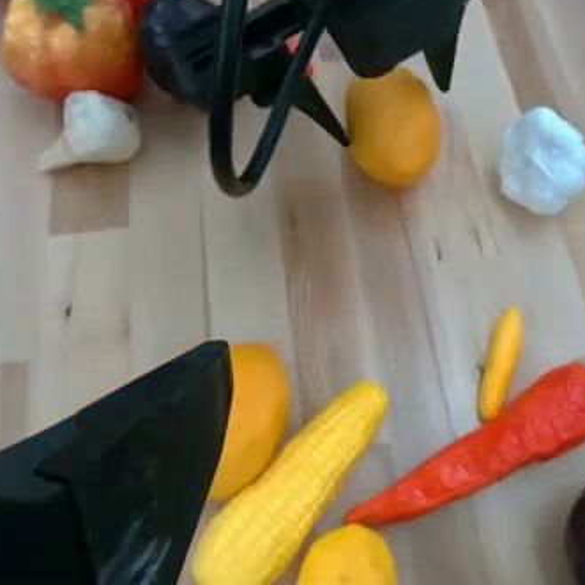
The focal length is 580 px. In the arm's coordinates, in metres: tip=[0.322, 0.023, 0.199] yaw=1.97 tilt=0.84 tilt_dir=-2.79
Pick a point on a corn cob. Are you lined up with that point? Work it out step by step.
Corn cob: pixel (294, 469)
Going straight down, the gripper lands at: (361, 491)
Error right in the picture: about -0.033 m
Error up in the picture: about 0.005 m
Picture right, in the arm's axes = (cos(yaw), sin(yaw)) = (cos(1.97), sin(1.97)) = (-0.389, 0.921)
Picture up, in the arm's axes = (-sin(yaw), cos(yaw)) = (-0.921, -0.389)
Move = error right * picture right + error up * picture up = -0.033 * (-0.389, 0.921) + 0.005 * (-0.921, -0.389) = (0.008, -0.032) m
Target = tip + move = (0.322, 0.023) + (0.008, -0.032) = (0.330, -0.009) m
Distance to move = sqrt(0.008^2 + (-0.032)^2) = 0.033 m
Lined up (within 0.02 m)? 0.033 >= 0.02, so no
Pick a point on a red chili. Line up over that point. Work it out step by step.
Red chili: pixel (499, 444)
Going straight down, the gripper lands at: (361, 491)
Error right in the picture: about 0.066 m
Error up in the picture: about 0.019 m
Picture right, in the arm's axes = (cos(yaw), sin(yaw)) = (cos(1.97), sin(1.97)) = (-0.389, 0.921)
Picture up, in the arm's axes = (-sin(yaw), cos(yaw)) = (-0.921, -0.389)
Move = error right * picture right + error up * picture up = 0.066 * (-0.389, 0.921) + 0.019 * (-0.921, -0.389) = (-0.043, 0.053) m
Target = tip + move = (0.322, 0.023) + (-0.043, 0.053) = (0.279, 0.076) m
Distance to move = sqrt((-0.043)^2 + 0.053^2) = 0.068 m
Lined up already (within 0.02 m)? 0.068 >= 0.02, so no
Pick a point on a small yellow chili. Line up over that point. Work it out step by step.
Small yellow chili: pixel (501, 359)
Going straight down, the gripper lands at: (361, 491)
Error right in the picture: about 0.076 m
Error up in the picture: about 0.067 m
Picture right, in the arm's axes = (cos(yaw), sin(yaw)) = (cos(1.97), sin(1.97)) = (-0.389, 0.921)
Picture up, in the arm's axes = (-sin(yaw), cos(yaw)) = (-0.921, -0.389)
Move = error right * picture right + error up * picture up = 0.076 * (-0.389, 0.921) + 0.067 * (-0.921, -0.389) = (-0.091, 0.044) m
Target = tip + move = (0.322, 0.023) + (-0.091, 0.044) = (0.231, 0.067) m
Distance to move = sqrt((-0.091)^2 + 0.044^2) = 0.101 m
Lined up already (within 0.02 m)? 0.101 >= 0.02, so no
